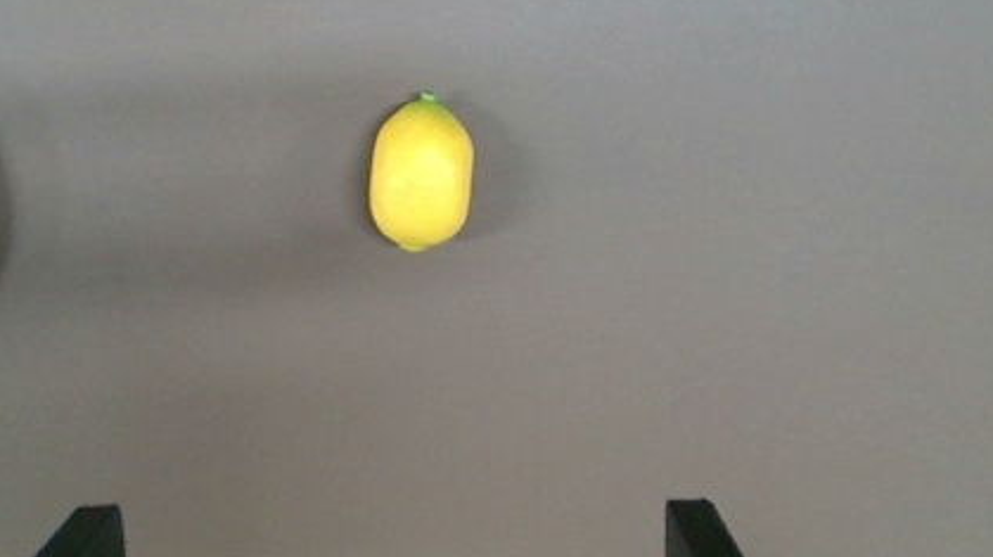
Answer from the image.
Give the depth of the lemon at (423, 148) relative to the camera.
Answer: roughly 51.3 centimeters
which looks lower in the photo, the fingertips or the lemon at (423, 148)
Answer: the fingertips
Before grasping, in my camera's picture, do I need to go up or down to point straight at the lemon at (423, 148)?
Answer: up
